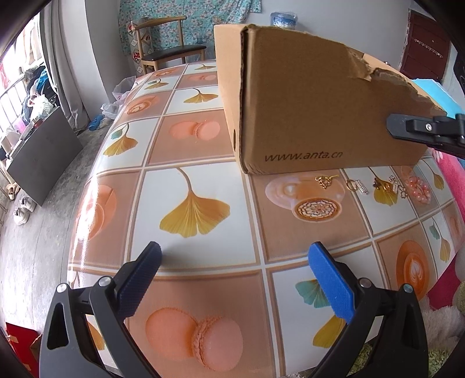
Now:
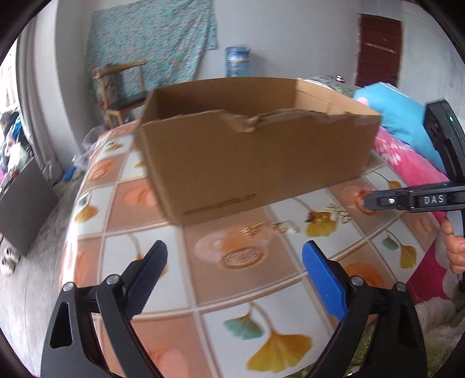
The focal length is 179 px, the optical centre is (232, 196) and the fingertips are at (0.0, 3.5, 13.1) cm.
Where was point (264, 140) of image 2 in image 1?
[372, 96]
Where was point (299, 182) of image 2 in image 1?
[377, 153]
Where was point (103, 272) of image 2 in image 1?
[138, 213]
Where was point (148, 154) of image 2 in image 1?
[249, 65]
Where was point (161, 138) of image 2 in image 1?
[272, 49]
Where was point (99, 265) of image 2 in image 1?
[134, 204]
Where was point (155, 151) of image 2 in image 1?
[260, 62]
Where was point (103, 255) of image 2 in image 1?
[141, 192]
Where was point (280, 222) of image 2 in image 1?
[352, 179]
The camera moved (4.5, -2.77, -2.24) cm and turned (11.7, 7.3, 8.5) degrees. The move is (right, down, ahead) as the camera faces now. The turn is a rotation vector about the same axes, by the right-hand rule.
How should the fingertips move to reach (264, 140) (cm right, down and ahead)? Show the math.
Match in image 1: (372, 96)
Lens distortion: too large to triangulate
Depth by eye ≈ 14.0 cm
Right of the camera ≈ 2.5 cm
Down from the camera ≈ -4.6 cm
Offset = (right, down, depth) - fingertips = (2.5, -4.6, 14.0) - (0.0, 3.5, 13.1) = (2.5, -8.1, 0.9) cm
Is that point where the fingertips would close? no
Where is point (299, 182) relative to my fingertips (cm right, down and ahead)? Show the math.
Match in image 1: (377, 153)
Lens distortion: too large to triangulate
Depth by eye ≈ 19.7 cm
Right of the camera ≈ 7.7 cm
Down from the camera ≈ -1.6 cm
Offset = (right, down, depth) - fingertips = (7.7, -1.6, 19.7) - (0.0, 3.5, 13.1) = (7.7, -5.1, 6.6) cm
Is that point where the fingertips would close? no
